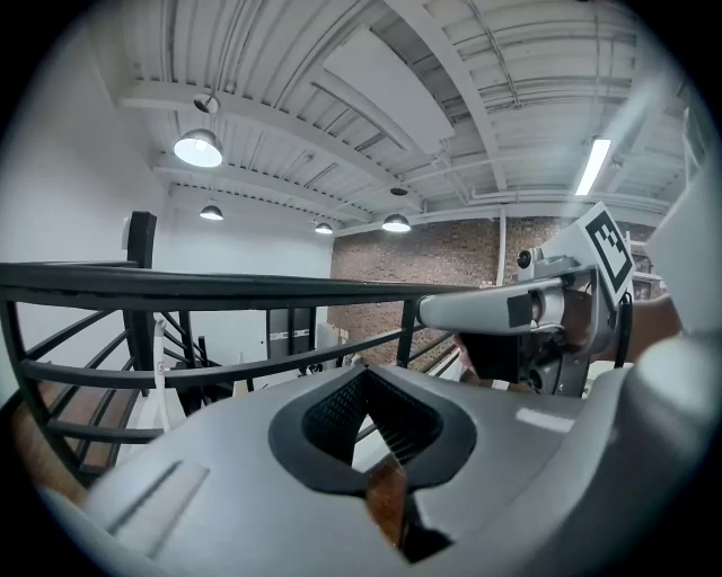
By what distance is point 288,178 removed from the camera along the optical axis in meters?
3.31

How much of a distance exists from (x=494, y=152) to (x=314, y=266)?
19.465 feet

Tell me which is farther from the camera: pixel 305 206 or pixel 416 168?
pixel 305 206

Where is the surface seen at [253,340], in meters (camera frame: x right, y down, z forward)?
(-3.549, 1.898, 4.849)

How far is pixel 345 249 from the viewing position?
20.212ft

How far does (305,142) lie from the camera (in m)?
1.81

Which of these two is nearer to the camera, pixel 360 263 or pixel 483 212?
pixel 483 212

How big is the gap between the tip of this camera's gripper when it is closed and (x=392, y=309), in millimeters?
4568

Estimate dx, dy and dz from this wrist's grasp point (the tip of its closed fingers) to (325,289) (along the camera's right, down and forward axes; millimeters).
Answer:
(-106, -37, 342)

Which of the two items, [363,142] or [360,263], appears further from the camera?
[360,263]

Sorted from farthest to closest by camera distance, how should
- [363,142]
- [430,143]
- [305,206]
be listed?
[305,206], [363,142], [430,143]

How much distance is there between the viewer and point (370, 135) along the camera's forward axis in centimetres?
198.8

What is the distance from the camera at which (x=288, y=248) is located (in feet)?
17.68

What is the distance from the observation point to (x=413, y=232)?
417.2 centimetres

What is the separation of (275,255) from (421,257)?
14.392 feet

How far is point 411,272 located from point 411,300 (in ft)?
11.66

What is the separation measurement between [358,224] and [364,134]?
3858mm

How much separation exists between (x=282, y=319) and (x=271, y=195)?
409.5cm

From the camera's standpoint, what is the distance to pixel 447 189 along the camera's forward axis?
3.17 m

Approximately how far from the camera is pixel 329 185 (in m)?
3.62

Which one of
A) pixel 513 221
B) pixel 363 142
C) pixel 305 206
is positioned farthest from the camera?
pixel 305 206

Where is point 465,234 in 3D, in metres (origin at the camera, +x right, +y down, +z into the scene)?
(2.198, -1.026, 3.225)

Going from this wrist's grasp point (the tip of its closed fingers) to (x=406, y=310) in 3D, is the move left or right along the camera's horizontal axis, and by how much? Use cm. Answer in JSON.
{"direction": "right", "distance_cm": 21.1}

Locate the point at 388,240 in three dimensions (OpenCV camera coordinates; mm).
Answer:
(764, -1221, 4756)

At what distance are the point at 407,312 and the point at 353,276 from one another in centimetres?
500.3

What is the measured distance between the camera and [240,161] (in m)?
2.49

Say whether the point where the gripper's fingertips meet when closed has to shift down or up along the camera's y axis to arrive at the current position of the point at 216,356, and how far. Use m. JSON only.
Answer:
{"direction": "down", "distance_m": 2.177}
